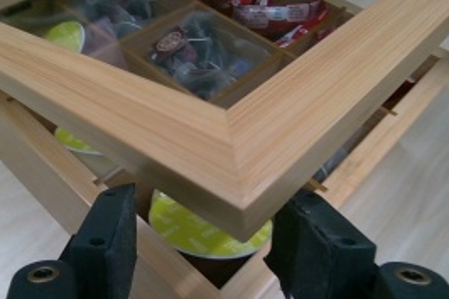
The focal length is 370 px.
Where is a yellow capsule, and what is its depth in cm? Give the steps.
Pixel: (198, 230)
Opposite edges: (150, 216), (262, 246)
Span in pixels = sqrt((262 - 150)^2 + (246 - 216)^2) = 116 px
Physical span ≈ 4.9 cm
Distance from the camera = focal length * physical span / span in pixels = 370 * 4.9 / 116 = 15.6 cm
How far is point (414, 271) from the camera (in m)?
0.068
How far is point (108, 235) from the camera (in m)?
0.078
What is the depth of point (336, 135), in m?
0.090
